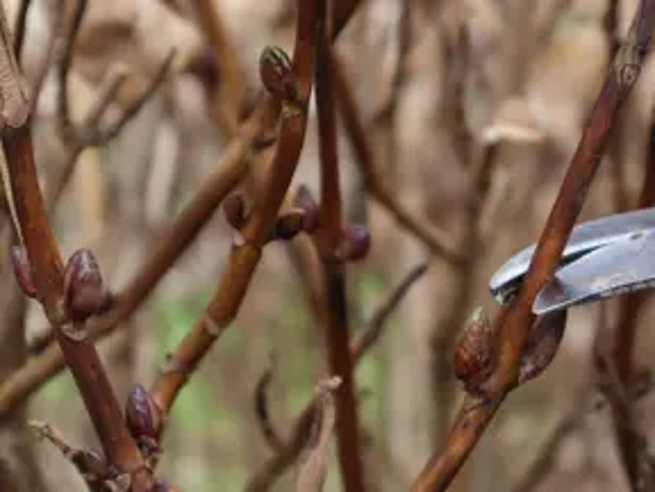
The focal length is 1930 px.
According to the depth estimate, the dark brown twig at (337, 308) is 511 mm from the camera.
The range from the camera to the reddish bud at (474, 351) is 400 mm.
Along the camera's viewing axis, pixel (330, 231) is 485 mm out.
